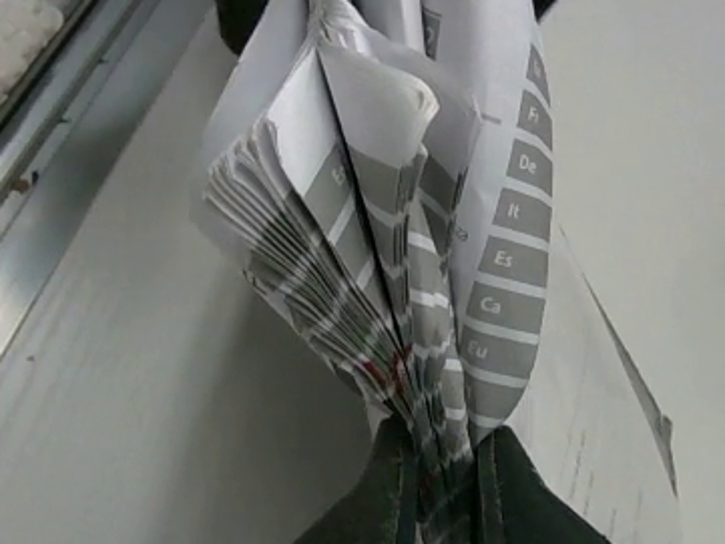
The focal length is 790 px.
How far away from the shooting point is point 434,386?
0.405ft

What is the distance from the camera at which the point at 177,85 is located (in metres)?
0.329

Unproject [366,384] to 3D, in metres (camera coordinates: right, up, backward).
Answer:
(0.001, -0.019, -0.132)

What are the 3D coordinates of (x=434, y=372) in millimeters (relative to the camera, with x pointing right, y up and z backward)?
(11, -16, -123)

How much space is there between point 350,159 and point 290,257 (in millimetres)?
18

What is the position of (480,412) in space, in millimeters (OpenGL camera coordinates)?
(20, -24, -132)

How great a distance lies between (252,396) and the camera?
10.80 inches

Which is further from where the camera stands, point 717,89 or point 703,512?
point 717,89

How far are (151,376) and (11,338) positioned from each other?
1.67 inches

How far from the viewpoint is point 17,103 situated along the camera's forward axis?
0.295 metres

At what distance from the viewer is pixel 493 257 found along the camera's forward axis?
0.127m

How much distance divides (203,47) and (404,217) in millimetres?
250

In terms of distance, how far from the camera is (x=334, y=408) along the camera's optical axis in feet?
0.933

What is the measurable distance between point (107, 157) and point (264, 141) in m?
0.199

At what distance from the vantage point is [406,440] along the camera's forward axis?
0.131 metres

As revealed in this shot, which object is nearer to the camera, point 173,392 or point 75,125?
point 173,392

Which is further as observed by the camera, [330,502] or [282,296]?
[330,502]

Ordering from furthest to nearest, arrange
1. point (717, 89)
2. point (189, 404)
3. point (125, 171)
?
point (717, 89) → point (125, 171) → point (189, 404)

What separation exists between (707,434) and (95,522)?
27.3 centimetres

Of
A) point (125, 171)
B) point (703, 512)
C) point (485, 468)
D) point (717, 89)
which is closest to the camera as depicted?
point (485, 468)

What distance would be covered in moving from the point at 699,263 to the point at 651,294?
5.1 cm

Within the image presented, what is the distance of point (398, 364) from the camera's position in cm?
12.7

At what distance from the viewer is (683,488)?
0.336 m
